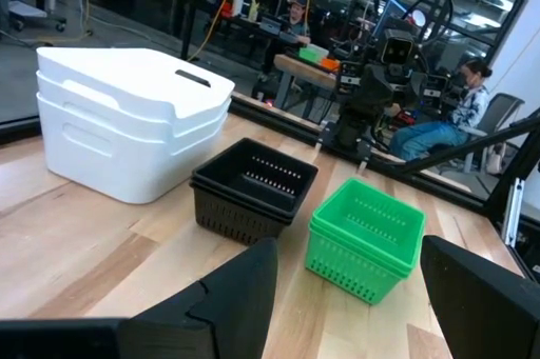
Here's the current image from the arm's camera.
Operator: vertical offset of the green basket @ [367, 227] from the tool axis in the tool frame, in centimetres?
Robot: 15.7 cm down
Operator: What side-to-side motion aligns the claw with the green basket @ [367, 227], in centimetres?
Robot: 6.0 cm right
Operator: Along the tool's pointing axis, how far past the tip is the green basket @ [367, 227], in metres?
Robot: 0.345 m
